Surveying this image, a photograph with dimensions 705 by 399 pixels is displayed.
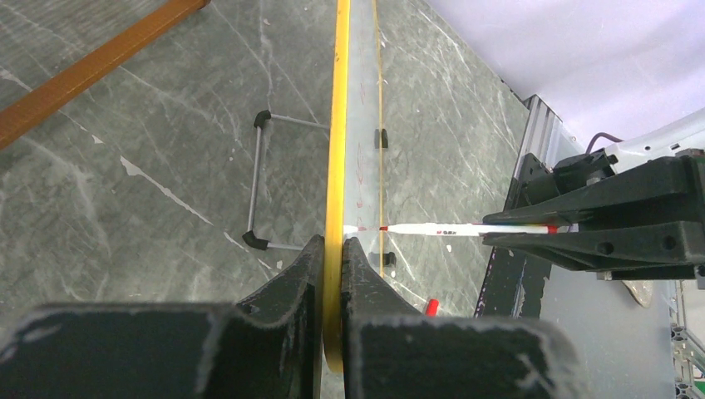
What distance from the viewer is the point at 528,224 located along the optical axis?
0.892 feet

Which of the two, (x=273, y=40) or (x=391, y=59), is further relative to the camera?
(x=391, y=59)

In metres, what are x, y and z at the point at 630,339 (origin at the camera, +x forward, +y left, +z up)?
(0.655, -0.516, -0.254)

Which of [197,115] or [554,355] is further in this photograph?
[197,115]

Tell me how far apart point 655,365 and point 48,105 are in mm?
991

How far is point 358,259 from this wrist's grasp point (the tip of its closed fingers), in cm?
3.8

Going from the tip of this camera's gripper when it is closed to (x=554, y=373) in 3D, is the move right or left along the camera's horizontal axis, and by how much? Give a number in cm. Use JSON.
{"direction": "right", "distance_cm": 2.4}

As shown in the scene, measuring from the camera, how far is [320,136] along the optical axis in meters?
0.446

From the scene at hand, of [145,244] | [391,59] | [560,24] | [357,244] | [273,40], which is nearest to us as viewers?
[357,244]

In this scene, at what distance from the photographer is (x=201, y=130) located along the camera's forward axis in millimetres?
369

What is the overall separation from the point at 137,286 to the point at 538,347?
1.096ft

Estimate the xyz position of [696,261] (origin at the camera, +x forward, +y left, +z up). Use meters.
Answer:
(0.192, -0.187, -0.032)

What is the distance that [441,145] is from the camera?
0.560 metres

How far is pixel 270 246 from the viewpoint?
1.199 ft

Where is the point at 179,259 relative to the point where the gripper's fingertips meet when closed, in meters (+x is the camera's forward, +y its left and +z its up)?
(0.171, 0.148, -0.034)

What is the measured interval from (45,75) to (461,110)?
0.556 metres

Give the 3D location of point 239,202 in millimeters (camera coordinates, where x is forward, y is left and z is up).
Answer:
(366, 114, -1)

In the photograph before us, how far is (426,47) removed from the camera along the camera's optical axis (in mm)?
629

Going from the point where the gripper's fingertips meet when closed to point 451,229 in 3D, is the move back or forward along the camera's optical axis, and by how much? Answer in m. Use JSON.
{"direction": "forward", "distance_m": 0.128}

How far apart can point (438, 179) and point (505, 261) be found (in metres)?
0.162

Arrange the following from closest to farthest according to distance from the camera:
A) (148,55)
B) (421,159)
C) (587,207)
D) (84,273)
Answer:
(587,207) → (84,273) → (148,55) → (421,159)

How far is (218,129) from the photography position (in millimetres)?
380

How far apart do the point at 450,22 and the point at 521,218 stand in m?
0.623

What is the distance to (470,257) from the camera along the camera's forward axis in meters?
0.511

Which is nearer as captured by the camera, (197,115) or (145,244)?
(145,244)

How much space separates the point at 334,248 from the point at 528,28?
2.466ft

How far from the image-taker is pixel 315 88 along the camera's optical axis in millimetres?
467
